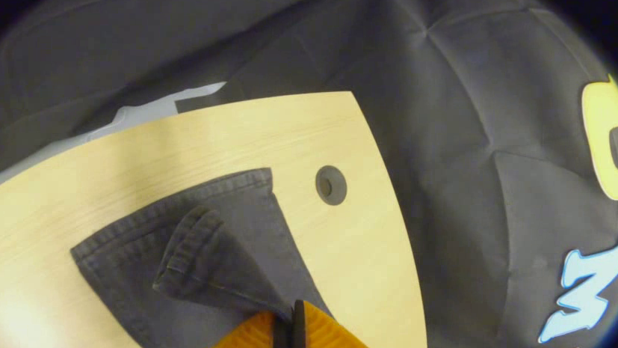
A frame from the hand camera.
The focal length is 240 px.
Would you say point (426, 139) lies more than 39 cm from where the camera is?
Yes.
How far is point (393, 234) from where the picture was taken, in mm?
Maybe 449 mm.
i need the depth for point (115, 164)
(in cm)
Depth: 18.9 cm.
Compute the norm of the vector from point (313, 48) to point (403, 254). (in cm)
My estimate is 79.6 cm.
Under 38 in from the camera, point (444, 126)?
Yes.
